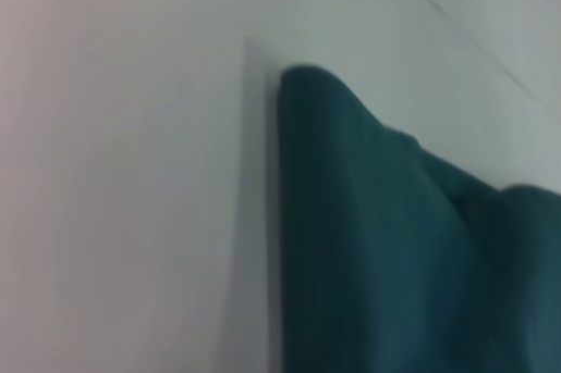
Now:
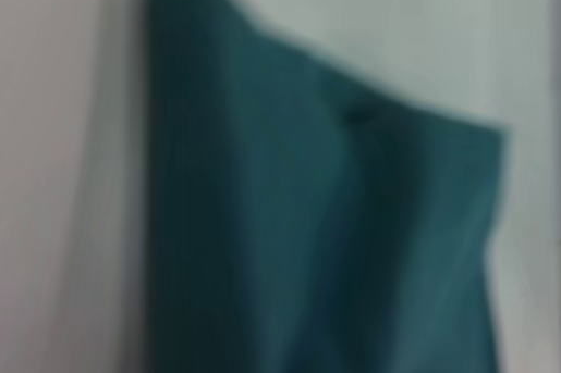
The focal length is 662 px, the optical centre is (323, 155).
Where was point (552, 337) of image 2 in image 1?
out of view
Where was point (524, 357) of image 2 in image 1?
out of view
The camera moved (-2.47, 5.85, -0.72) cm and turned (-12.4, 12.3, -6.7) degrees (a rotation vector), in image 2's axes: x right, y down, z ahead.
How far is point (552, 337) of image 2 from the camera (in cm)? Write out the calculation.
Match in image 1: out of view, so can't triangulate
Estimated depth ≈ 80.4 cm
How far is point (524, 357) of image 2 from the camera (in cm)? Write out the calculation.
Match in image 1: out of view, so can't triangulate
Estimated depth ≈ 65.3 cm
